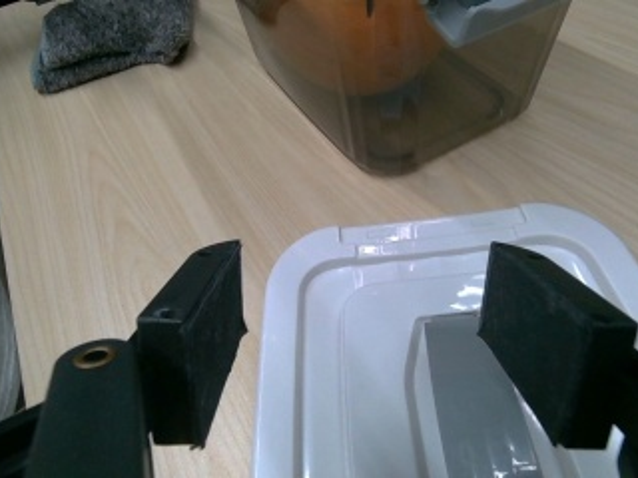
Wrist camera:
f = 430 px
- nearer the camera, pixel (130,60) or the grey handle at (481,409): The grey handle at (481,409)
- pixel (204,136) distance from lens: 308 mm
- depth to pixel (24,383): 209 mm
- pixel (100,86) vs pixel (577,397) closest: Pixel (577,397)
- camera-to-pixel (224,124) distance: 313 mm
